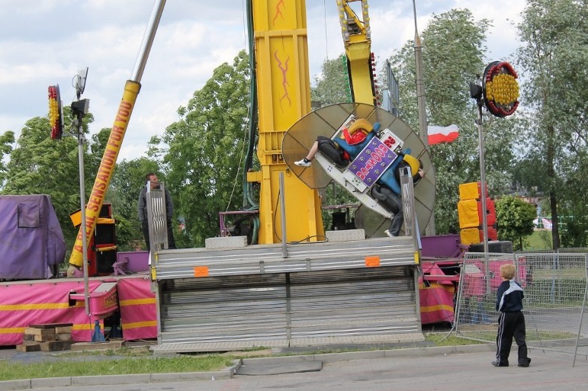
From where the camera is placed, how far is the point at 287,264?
13718 millimetres

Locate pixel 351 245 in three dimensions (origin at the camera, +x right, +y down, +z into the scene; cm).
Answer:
(87, 74, 1375)

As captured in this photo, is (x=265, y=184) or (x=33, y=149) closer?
(x=265, y=184)

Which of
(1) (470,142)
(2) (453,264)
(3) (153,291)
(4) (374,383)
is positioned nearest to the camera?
(4) (374,383)

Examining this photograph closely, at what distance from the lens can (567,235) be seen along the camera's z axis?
2093 inches

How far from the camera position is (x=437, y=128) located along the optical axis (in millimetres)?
22404

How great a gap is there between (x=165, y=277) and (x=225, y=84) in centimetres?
3534

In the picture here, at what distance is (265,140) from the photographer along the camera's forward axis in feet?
51.9

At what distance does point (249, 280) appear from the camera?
14.0 metres

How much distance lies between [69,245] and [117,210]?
1567 centimetres

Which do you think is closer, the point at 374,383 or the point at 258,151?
the point at 374,383

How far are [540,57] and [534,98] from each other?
2.19 m

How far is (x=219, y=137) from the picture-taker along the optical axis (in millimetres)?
47521

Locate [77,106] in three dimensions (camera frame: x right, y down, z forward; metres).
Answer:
(-3.76, -1.55, 15.95)

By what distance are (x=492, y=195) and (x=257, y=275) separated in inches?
1245

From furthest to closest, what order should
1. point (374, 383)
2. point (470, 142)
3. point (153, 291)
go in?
1. point (470, 142)
2. point (153, 291)
3. point (374, 383)

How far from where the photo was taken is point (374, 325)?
45.7ft

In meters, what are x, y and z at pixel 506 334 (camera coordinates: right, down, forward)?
(2.69, 1.77, 11.69)

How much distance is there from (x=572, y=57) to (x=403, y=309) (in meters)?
34.4

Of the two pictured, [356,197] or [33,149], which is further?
[33,149]

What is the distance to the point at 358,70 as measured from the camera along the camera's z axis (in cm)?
1773

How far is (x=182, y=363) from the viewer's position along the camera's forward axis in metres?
12.5

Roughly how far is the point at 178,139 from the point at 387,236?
34382 millimetres
